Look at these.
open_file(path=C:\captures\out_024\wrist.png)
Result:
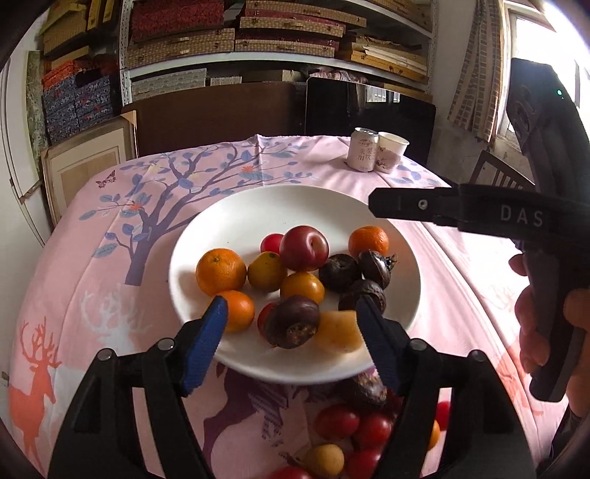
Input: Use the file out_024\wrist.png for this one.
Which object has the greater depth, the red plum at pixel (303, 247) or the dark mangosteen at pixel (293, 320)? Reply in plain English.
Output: Seen from the camera, of the red plum at pixel (303, 247) and the dark mangosteen at pixel (293, 320) the further one is the red plum.
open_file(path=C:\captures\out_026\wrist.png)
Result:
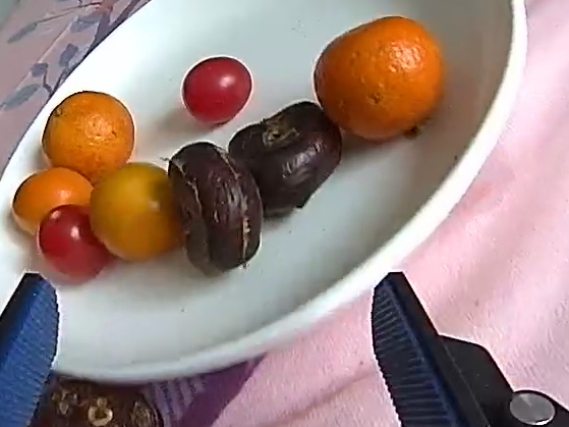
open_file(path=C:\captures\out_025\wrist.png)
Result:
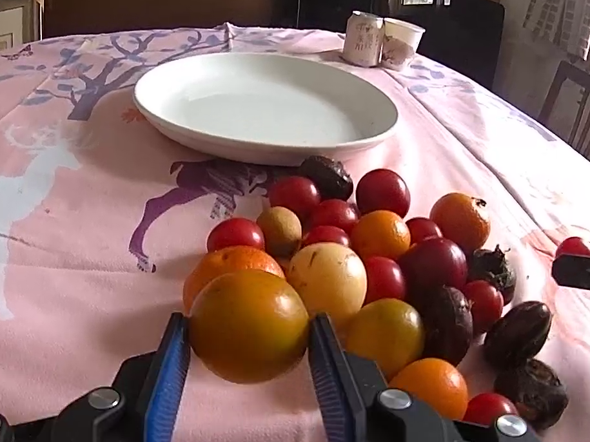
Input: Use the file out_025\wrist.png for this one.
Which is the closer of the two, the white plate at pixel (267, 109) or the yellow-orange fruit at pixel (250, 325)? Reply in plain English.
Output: Looking at the white plate at pixel (267, 109) and the yellow-orange fruit at pixel (250, 325), the camera sits closer to the yellow-orange fruit.
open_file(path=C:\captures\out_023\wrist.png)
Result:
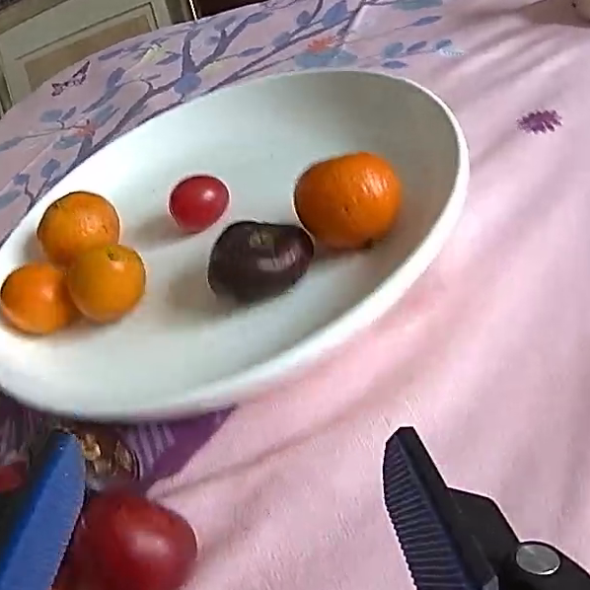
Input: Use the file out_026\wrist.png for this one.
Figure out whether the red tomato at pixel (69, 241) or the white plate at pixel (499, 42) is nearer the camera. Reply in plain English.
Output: Of the two, the white plate at pixel (499, 42) and the red tomato at pixel (69, 241), the one nearest the camera is the white plate.
